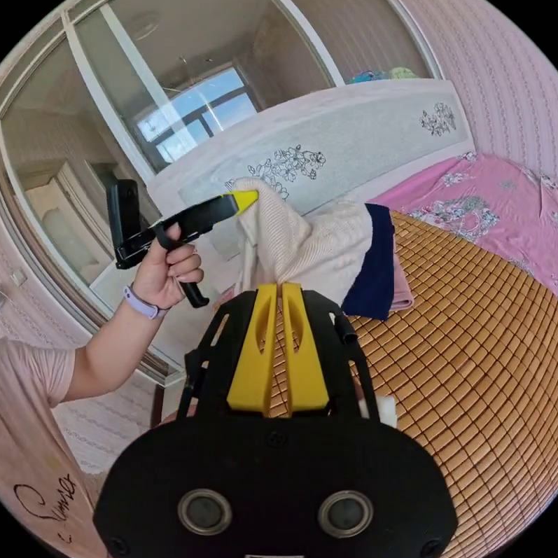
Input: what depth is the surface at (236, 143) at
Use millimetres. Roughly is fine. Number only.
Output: 493
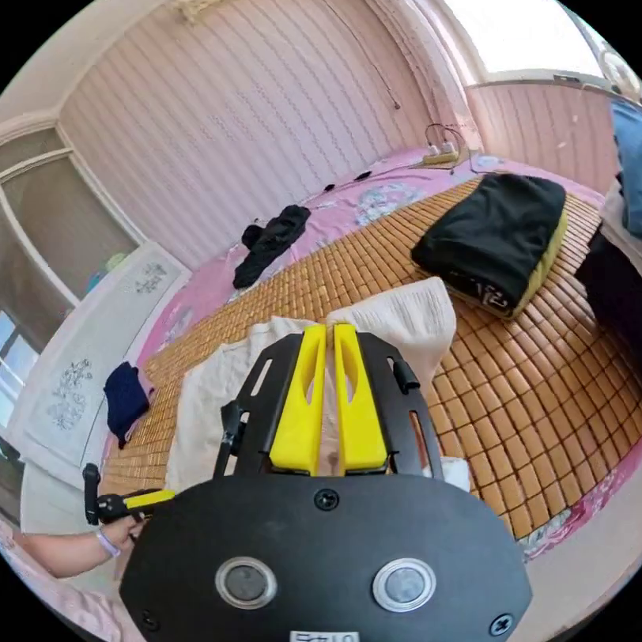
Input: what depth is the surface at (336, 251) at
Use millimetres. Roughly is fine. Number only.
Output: 579
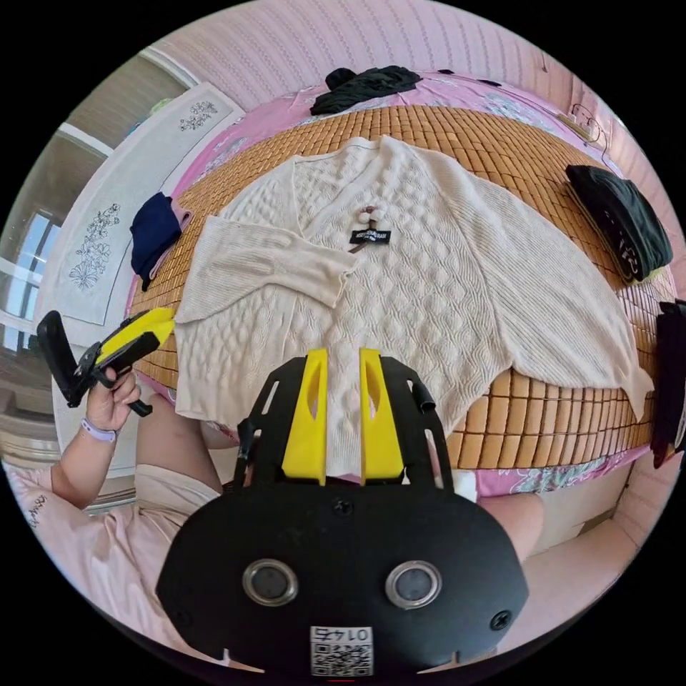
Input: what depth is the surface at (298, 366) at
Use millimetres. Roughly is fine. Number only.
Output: 99
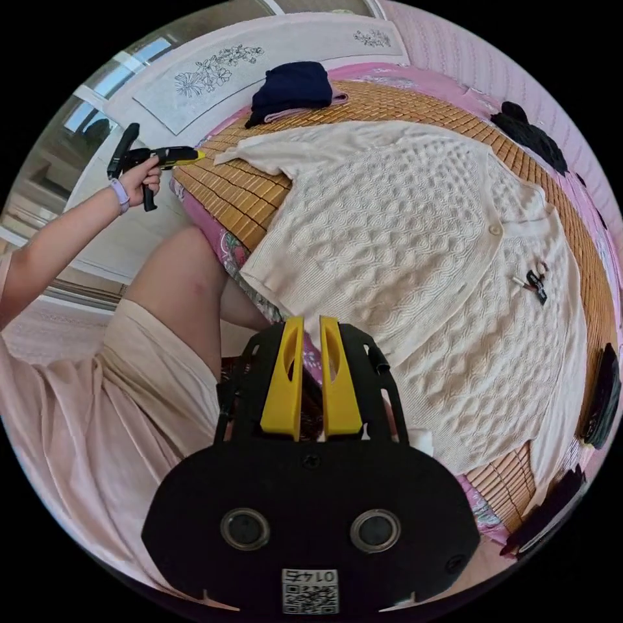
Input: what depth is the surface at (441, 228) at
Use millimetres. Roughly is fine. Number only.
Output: 151
